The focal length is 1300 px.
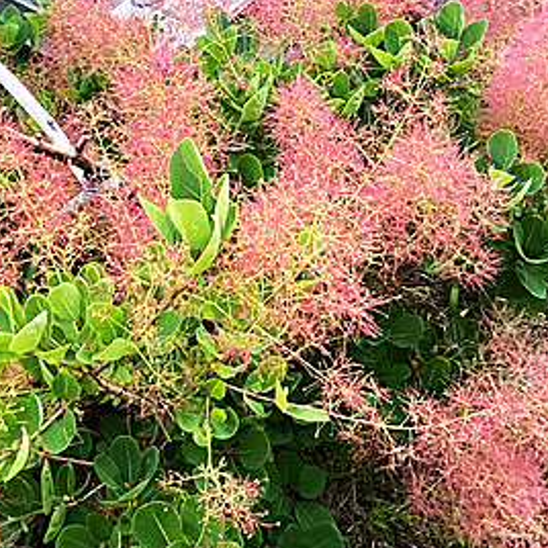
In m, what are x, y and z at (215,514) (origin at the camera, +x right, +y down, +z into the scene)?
(-0.08, 0.31, 1.76)

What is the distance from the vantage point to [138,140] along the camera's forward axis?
6.56ft

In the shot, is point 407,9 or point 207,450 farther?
point 407,9

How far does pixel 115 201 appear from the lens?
192 centimetres

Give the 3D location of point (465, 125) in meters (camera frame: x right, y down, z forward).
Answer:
(0.32, -0.25, 2.20)

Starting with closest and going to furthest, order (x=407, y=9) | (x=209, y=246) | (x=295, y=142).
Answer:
1. (x=209, y=246)
2. (x=295, y=142)
3. (x=407, y=9)

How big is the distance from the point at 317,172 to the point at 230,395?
1.17 ft

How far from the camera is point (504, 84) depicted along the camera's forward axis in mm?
2137

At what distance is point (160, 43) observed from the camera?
90.8 inches

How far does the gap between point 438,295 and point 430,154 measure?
15.5 inches

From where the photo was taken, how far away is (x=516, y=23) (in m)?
2.43

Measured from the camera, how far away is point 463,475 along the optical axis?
2.02 metres

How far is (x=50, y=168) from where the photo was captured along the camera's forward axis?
2017mm

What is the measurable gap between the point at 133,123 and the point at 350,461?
0.68 meters

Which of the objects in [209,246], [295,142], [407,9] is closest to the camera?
[209,246]

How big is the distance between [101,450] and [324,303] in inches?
14.7

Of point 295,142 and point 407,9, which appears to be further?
point 407,9

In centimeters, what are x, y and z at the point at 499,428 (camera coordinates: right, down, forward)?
(33, 22, 198)

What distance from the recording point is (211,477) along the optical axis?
1.75 meters

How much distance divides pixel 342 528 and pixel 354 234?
73 centimetres

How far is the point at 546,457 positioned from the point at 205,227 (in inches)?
29.9

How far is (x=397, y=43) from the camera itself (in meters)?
2.14
